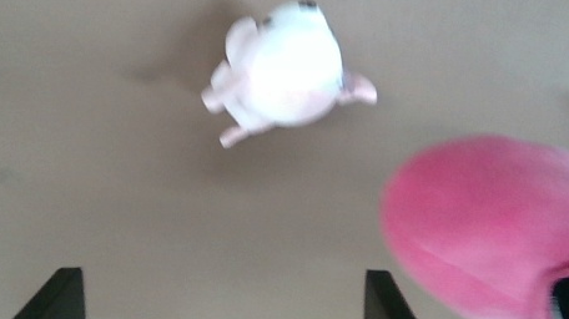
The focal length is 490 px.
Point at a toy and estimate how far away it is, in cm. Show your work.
Location: (282, 76)
Edge pixels: (266, 18), (298, 125)
Size in the image = √((298 − 266)² + (125 − 18)²) = 112 px
True size ≈ 10.0 cm
Depth = focal length × true size ÷ size in the image = 490 × 10.0 ÷ 112 = 43.8 cm
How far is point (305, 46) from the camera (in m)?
0.41
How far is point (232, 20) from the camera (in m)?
0.55
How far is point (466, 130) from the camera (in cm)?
68.5
